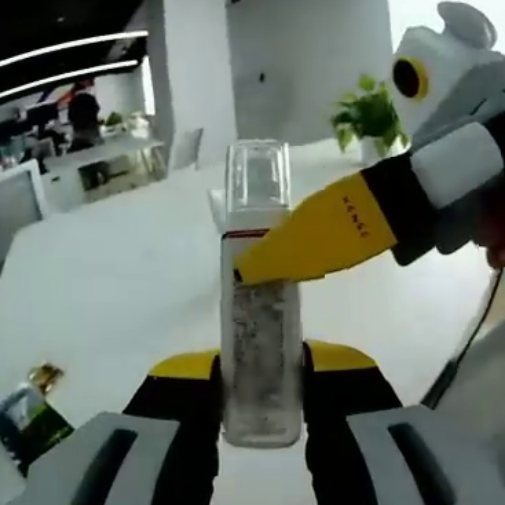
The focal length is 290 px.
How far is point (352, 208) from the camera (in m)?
0.081
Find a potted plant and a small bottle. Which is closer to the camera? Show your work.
Potted plant: at (366, 116), depth ≈ 103.3 cm
Small bottle: at (260, 355), depth ≈ 8.6 cm
Compare the depths: 8.6 < 103.3
Closer to the camera: small bottle
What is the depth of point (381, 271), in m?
0.493
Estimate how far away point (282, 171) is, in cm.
11.0
